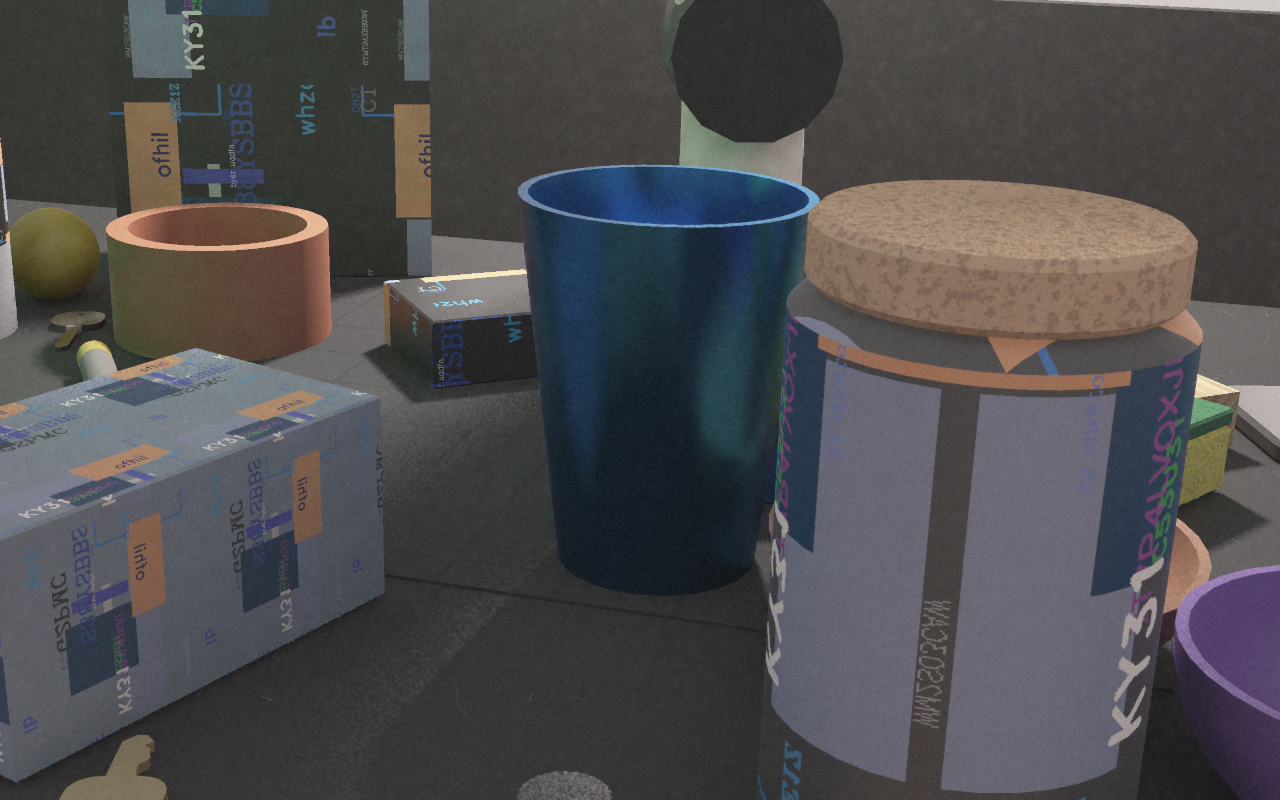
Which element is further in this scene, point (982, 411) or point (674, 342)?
point (674, 342)

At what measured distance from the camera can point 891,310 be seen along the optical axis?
306mm

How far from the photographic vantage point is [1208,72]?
3.428 ft

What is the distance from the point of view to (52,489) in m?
0.396

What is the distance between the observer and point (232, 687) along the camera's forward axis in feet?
1.430

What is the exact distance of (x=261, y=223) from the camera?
0.758 meters

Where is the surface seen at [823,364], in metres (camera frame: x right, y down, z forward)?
(0.035, -0.007, 0.318)

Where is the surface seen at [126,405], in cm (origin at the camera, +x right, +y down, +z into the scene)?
(-14.1, 0.2, 45.4)

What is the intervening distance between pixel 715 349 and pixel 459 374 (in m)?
0.230

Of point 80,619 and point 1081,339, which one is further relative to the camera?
point 80,619

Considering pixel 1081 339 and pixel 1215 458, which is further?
pixel 1215 458

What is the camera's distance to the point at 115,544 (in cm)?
39.7

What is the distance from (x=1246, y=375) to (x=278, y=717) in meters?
0.475

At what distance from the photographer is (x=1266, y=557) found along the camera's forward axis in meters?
0.536

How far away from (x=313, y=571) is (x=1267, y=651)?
253mm

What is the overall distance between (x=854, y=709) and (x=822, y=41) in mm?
467

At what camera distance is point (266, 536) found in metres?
0.441
